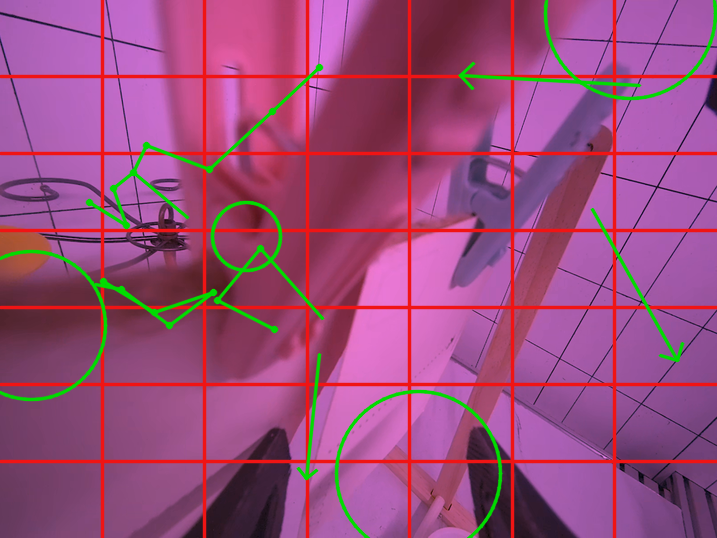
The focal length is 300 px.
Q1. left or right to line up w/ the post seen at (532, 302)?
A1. right

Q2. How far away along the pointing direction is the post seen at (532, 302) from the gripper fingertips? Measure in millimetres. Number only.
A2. 164

